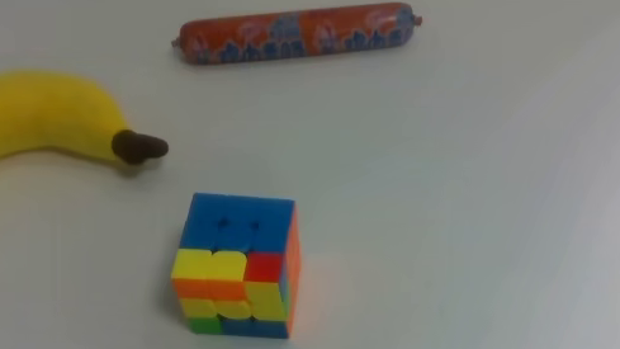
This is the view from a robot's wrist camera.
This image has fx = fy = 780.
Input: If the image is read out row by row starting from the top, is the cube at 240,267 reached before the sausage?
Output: no
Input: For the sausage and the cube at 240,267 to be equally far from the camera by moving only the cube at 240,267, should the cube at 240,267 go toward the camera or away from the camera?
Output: away from the camera
